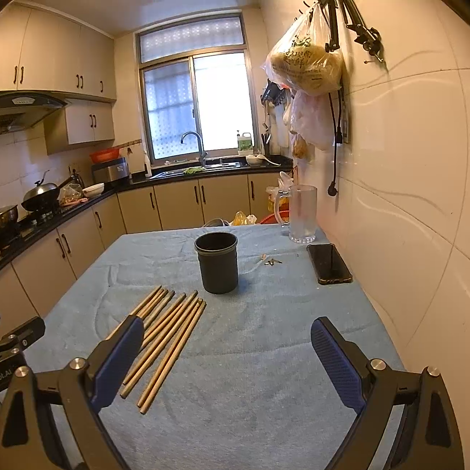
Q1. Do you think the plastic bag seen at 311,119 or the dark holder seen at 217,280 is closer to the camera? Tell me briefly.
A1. The dark holder, I think.

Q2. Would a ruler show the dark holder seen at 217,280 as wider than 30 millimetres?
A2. yep

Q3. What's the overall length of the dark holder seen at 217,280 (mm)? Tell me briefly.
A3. About 125 millimetres.

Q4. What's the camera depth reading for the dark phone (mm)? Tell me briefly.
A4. Roughly 456 millimetres from the viewpoint.

